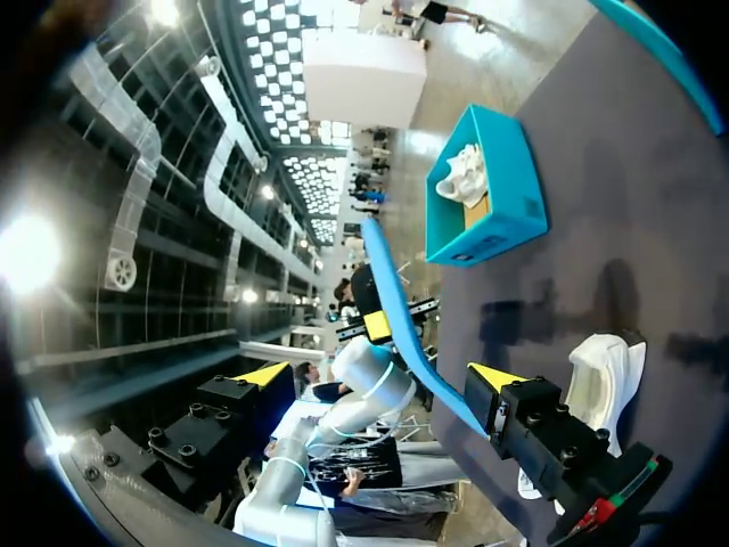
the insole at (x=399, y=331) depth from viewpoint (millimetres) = 176
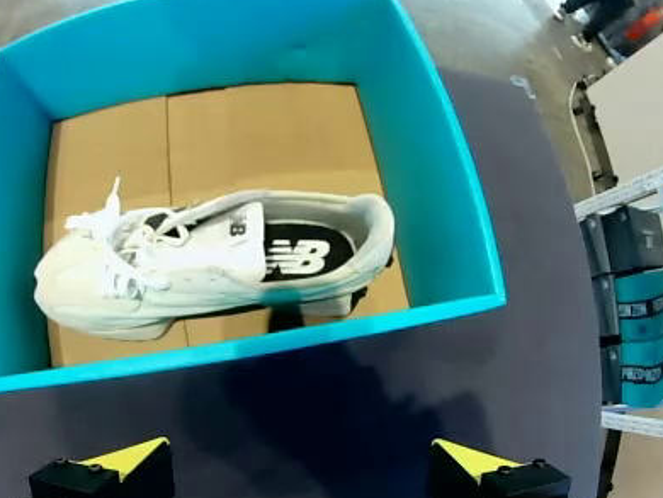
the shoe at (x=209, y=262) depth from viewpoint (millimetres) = 209
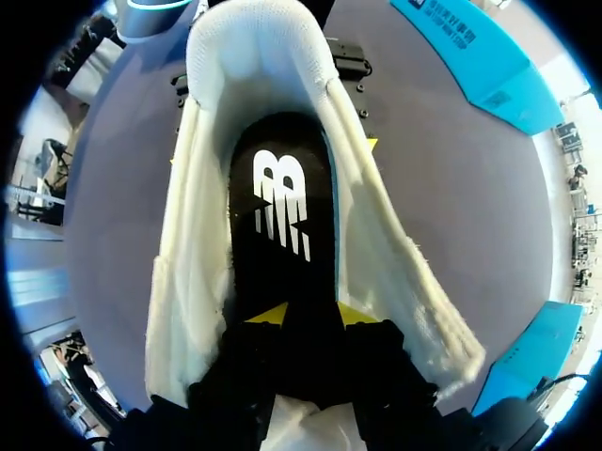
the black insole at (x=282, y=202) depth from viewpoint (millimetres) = 99
